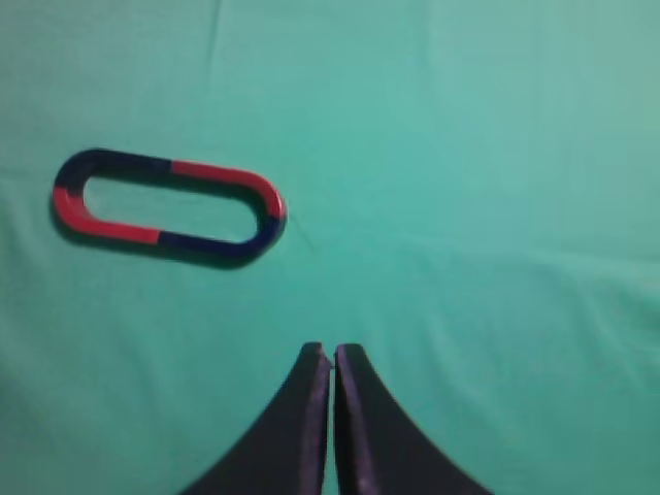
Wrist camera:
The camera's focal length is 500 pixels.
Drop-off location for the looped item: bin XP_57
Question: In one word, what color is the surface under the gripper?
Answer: Green

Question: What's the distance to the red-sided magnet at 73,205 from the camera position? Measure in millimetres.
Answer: approximately 392 millimetres

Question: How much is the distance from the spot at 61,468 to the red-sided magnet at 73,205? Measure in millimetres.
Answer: approximately 197 millimetres

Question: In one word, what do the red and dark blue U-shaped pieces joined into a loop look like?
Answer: Magnets

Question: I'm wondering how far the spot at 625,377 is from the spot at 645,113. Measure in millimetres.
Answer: approximately 194 millimetres

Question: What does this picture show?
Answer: A dark two-fingered gripper is held over a cloth-like surface with a red and dark blue oblong loop lying on it.

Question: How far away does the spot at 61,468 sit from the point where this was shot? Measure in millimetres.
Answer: approximately 380 millimetres

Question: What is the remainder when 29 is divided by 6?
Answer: The remainder is 5.

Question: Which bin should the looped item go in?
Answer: The looped item should go in bin XP_57.

